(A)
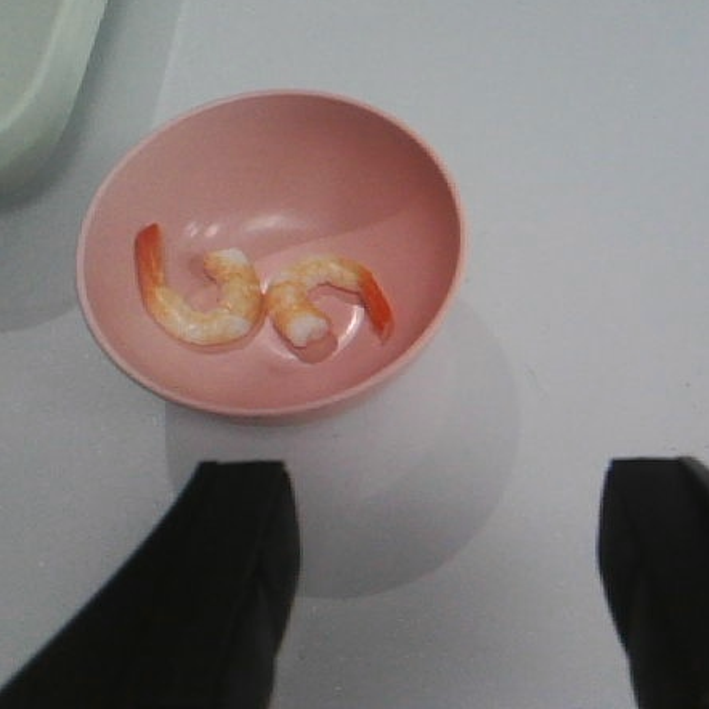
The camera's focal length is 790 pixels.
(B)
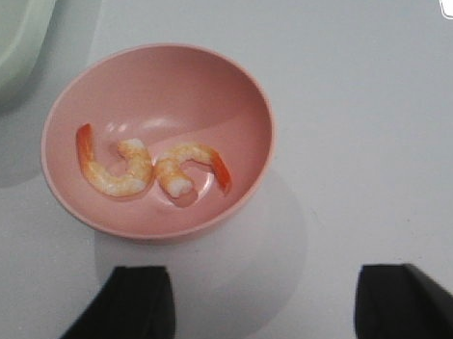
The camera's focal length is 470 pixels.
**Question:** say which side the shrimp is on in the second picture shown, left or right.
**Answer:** left

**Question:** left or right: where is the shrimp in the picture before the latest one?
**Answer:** left

